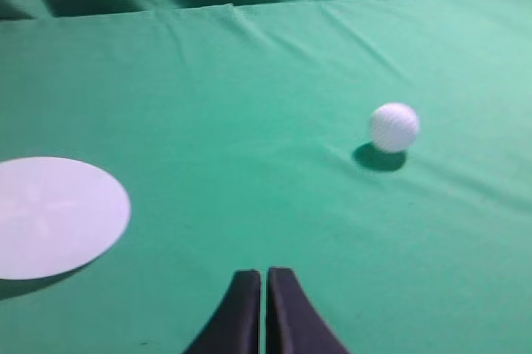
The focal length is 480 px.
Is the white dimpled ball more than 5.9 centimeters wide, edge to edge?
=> nope
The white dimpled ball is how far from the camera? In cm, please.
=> 37.6 centimeters
